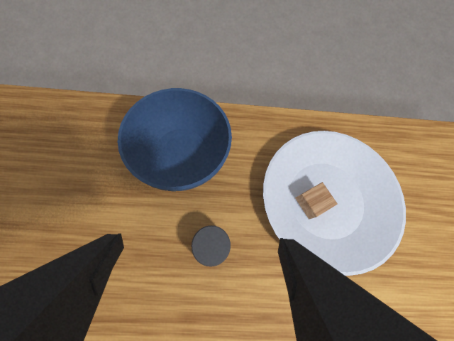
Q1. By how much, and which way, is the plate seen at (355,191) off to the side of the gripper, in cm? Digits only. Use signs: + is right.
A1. +16.4

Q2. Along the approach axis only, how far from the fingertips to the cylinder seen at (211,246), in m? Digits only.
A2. 0.084

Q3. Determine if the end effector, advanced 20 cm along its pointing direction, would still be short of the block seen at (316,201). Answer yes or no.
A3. No

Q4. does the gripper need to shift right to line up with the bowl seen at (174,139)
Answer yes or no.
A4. No

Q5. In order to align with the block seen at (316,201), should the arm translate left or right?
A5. right

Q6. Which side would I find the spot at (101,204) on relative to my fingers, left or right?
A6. left

